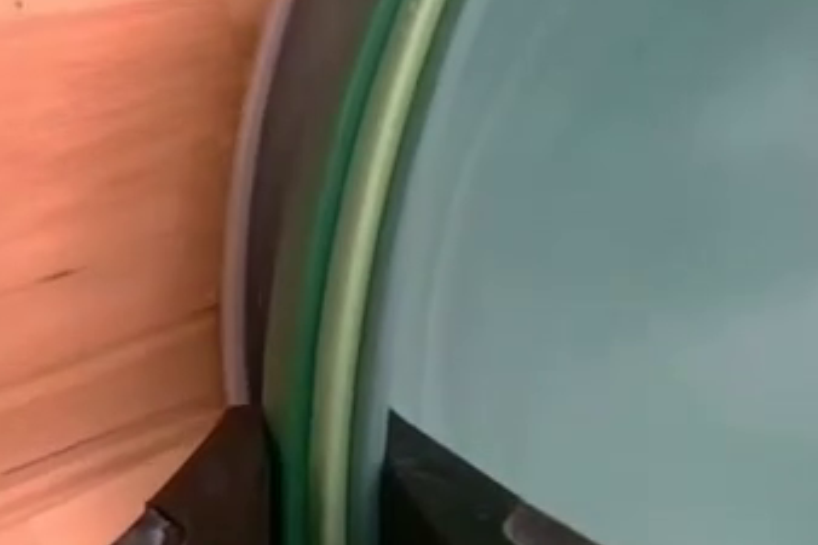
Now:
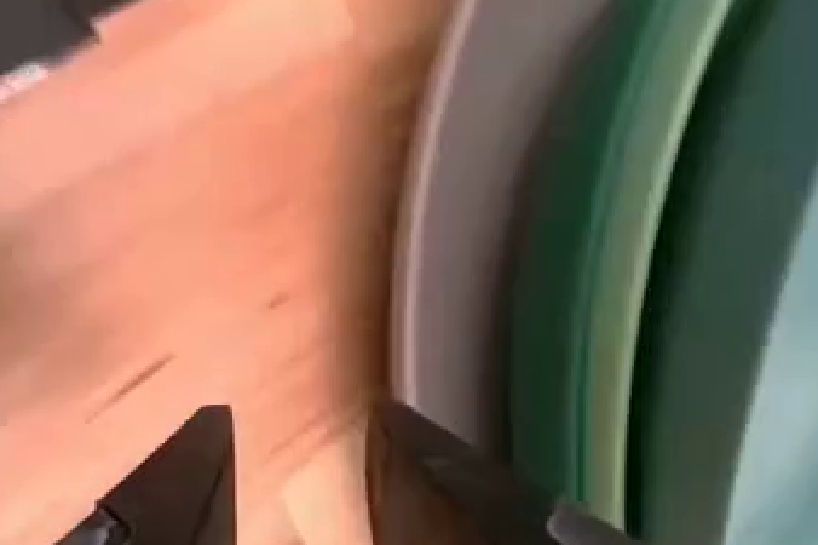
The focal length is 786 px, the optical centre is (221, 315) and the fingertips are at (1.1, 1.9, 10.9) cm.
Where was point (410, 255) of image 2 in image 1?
[232, 246]
